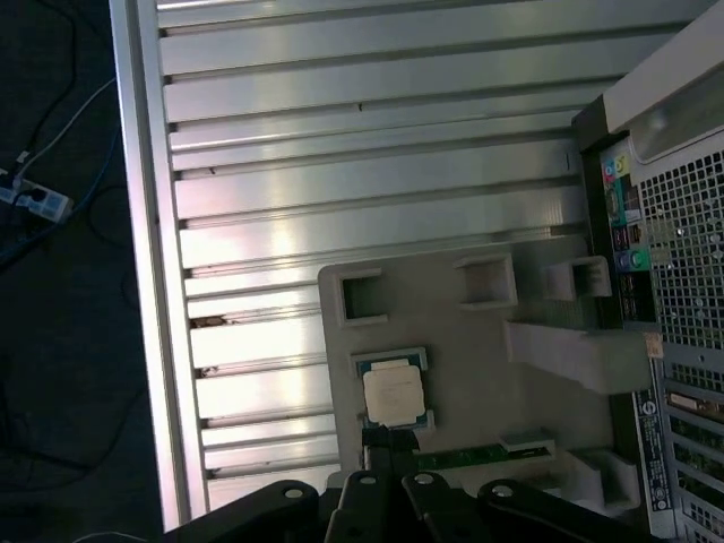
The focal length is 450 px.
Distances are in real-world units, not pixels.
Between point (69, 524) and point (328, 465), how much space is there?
118.5 centimetres

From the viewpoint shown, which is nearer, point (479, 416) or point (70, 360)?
point (479, 416)

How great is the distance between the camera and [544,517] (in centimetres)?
9.8

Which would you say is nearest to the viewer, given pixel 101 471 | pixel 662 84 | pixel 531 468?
pixel 662 84

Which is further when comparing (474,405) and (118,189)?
(118,189)

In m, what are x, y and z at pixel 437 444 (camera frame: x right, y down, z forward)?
(0.059, 0.130, 0.347)

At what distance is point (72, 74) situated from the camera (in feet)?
3.884

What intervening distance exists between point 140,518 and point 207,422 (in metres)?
1.042

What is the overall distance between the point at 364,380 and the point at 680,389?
8.67 inches

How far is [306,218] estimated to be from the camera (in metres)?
0.358

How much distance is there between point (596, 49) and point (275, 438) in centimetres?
41.2

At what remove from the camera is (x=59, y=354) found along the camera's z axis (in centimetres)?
115.2

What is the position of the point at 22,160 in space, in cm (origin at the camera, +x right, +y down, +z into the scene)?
(-88.8, -30.6, 115.5)

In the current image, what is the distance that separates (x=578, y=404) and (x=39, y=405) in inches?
51.48

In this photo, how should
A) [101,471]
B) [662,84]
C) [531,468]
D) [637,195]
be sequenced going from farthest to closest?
[101,471] > [531,468] > [637,195] > [662,84]

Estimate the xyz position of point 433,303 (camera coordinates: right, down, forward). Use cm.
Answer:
(5.6, 2.1, 35.1)

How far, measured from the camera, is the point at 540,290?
1.161ft

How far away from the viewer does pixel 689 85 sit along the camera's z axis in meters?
0.239

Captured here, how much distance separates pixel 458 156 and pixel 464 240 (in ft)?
0.224

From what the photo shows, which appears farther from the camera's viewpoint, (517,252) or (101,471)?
(101,471)

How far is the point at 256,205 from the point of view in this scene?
35.7cm

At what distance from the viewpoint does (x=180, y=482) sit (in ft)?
1.136

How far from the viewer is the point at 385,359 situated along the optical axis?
33.7 cm
